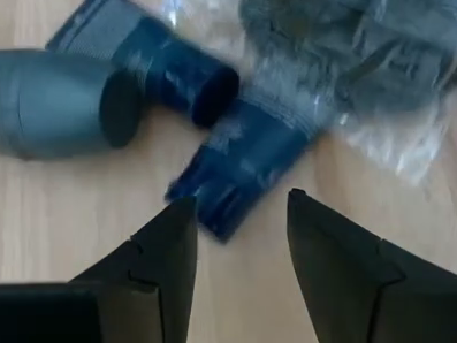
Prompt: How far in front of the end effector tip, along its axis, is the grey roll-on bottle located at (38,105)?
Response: 0.031 metres from the fingertips.

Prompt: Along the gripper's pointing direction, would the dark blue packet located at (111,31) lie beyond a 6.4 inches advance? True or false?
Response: False

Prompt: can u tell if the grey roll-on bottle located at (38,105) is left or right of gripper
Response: For the grey roll-on bottle located at (38,105), it's left.

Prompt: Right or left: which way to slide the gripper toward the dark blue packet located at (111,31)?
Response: The answer is left.

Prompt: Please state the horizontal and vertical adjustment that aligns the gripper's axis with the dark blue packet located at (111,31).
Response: The sideways and vertical offset from the gripper's axis to the dark blue packet located at (111,31) is 0.051 metres to the left and 0.044 metres up.

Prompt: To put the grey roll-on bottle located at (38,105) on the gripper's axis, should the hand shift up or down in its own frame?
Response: For pointing at the grey roll-on bottle located at (38,105), the required vertical shift in the end effector's frame is up.

